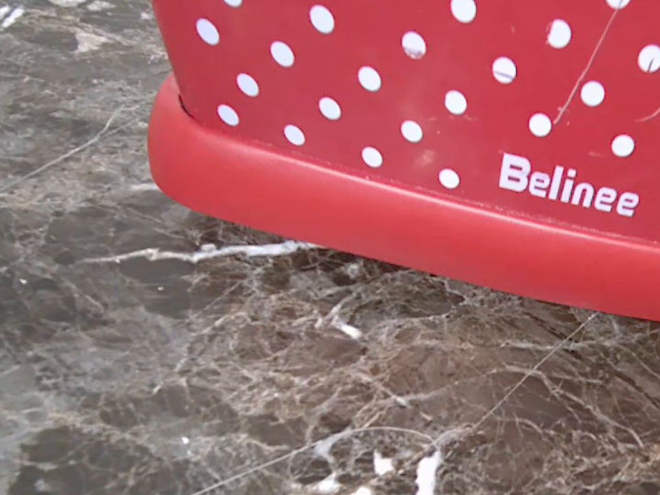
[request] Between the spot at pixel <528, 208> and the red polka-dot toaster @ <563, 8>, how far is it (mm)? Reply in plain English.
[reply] Measured in 3D, the distance from the red polka-dot toaster @ <563, 8> to the spot at pixel <528, 208> is 56 mm.
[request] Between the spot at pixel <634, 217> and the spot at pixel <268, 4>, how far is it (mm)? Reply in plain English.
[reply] Measured in 3D, the distance from the spot at pixel <268, 4> to the spot at pixel <634, 217> is 114 mm.
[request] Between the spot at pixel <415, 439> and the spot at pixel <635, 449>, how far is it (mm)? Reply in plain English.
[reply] Measured in 3D, the distance from the spot at pixel <635, 449> to the spot at pixel <415, 439> is 72 mm.
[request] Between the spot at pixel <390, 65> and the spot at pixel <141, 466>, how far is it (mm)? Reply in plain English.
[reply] Measured in 3D, the distance from the spot at pixel <141, 466> to the spot at pixel <390, 65> is 123 mm.
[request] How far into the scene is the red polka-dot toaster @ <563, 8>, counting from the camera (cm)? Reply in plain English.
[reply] The red polka-dot toaster @ <563, 8> sits 15.1 cm from the camera.
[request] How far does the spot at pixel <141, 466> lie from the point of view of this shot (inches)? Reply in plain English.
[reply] The spot at pixel <141, 466> sits 7.4 in from the camera.
